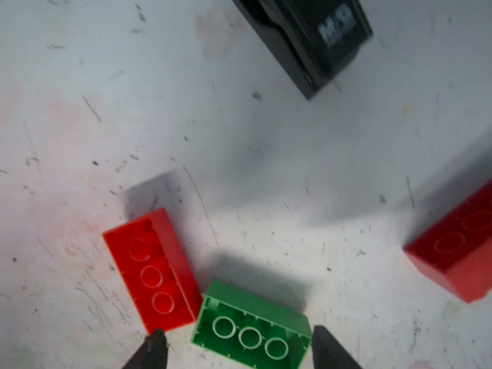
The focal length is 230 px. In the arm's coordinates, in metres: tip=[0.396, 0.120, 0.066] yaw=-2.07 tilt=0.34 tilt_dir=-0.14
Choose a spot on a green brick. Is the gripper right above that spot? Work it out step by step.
Green brick: at (260, 334)
Going straight down, the gripper lands at: (245, 277)
Gap right in the image: about 0.011 m
Gap up in the image: about -0.019 m
Image right, in the arm's axes = (cos(yaw), sin(yaw)) = (cos(-2.07), sin(-2.07)) = (-0.479, -0.878)
Image up, in the arm's axes = (-sin(yaw), cos(yaw)) = (0.878, -0.479)
Move = gap right * image right + gap up * image up = 0.011 * (-0.479, -0.878) + (-0.019) * (0.878, -0.479) = (-0.022, -0.001) m
Goal = tip + move = (0.396, 0.120) + (-0.022, -0.001) = (0.374, 0.119) m
Length of the move = sqrt((-0.022)^2 + (-0.001)^2) = 0.022 m
Lined up (within 0.02 m)? 0.022 >= 0.02, so no
